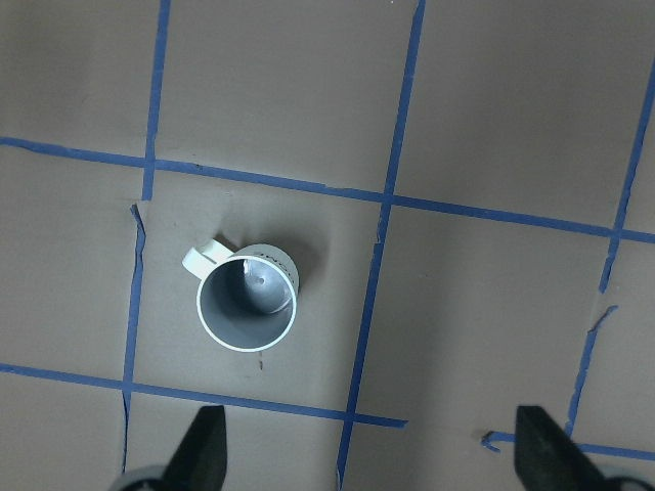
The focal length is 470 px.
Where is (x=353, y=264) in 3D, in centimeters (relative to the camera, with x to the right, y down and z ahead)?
(2.2, 2.0, 48.8)

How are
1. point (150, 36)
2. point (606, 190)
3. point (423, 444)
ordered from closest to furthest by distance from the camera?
point (150, 36) < point (606, 190) < point (423, 444)

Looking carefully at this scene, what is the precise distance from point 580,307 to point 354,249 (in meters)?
0.247

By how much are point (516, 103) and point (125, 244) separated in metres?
0.416

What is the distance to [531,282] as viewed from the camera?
0.494 m

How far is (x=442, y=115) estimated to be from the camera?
46.7 cm

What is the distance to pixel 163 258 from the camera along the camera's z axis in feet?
1.588

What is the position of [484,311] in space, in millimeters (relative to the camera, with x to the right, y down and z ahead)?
(160, 70, 498)

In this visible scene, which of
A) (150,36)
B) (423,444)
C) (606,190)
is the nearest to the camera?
(150,36)

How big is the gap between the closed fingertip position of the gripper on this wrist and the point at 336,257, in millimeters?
330

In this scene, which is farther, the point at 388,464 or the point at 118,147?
the point at 388,464

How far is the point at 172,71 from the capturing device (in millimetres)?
456

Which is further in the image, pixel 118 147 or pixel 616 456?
pixel 616 456

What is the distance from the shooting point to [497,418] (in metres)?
0.516

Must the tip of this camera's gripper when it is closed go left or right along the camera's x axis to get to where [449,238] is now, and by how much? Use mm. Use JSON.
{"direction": "right", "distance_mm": 109}

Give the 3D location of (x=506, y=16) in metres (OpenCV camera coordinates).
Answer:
(0.167, -0.219, 0.454)

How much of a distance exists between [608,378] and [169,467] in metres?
0.532

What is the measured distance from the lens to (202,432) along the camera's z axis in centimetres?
12.8

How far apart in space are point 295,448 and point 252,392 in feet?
0.261

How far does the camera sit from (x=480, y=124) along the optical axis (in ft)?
1.537

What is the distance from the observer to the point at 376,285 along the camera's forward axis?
49.2 centimetres

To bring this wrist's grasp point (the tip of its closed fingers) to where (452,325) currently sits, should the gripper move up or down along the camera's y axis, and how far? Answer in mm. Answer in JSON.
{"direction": "down", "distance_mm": 27}

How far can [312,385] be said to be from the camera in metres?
0.507

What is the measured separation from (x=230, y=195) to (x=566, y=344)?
0.386m

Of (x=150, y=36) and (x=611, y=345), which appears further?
(x=611, y=345)

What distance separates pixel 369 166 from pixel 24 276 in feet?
1.217

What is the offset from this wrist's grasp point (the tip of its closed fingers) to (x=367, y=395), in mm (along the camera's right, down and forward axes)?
(27, 104, 349)
